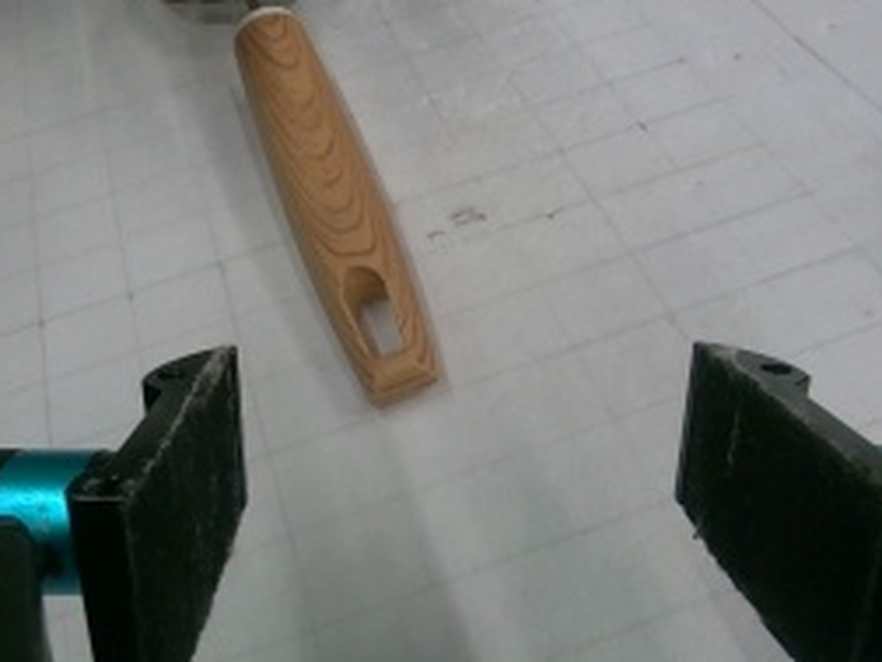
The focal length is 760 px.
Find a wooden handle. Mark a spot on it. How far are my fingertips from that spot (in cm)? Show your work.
Where the fingertips would meet: at (446, 414), depth: about 11.2 cm
Wooden handle: at (327, 180), depth: about 17.9 cm
Ahead = object depth - fingertip depth = 17.9 - 11.2 = 6.7 cm
Right of the fingertips: about -2.3 cm
Down from the fingertips: about -5.1 cm
Straight-line distance = sqrt(ahead^2 + right^2 + down^2) = sqrt(6.7^2 + (-2.3)^2 + (-5.1)^2) = 8.7 cm
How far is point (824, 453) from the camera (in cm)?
7.3
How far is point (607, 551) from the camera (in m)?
0.14
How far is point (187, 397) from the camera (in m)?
0.09
